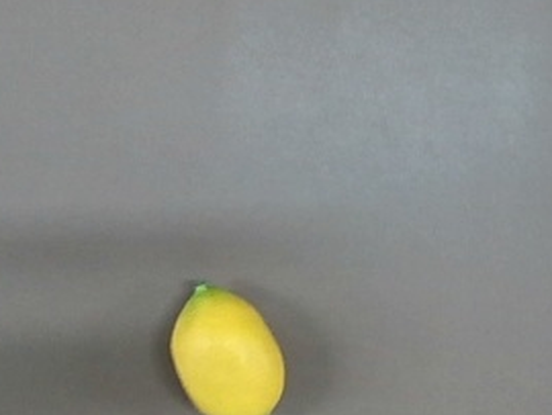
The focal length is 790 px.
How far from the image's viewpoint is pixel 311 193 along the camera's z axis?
0.509 metres

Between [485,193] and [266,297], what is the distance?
157 millimetres

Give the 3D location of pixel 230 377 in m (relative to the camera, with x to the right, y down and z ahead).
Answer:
(-0.027, 0.100, 0.471)

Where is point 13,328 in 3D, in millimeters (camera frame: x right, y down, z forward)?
(-169, 78, 517)

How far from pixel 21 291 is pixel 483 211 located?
0.303 meters

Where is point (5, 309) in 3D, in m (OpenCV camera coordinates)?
(-0.174, 0.066, 0.516)

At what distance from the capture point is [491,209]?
0.509m

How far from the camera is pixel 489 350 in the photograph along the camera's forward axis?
51.6 cm

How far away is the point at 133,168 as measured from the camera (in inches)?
20.03

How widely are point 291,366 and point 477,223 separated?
153 millimetres

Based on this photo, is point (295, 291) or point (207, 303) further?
point (295, 291)

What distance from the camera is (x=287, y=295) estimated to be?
20.26 inches

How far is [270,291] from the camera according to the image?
1.688 feet

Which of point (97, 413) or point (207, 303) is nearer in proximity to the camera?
point (207, 303)

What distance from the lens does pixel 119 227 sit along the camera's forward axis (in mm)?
512

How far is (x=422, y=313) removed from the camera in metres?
0.515

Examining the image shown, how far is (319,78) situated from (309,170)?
5.9 cm

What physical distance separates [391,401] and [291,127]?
191 millimetres

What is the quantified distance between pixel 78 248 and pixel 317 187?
6.24 inches

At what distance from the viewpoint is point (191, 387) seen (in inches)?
18.91
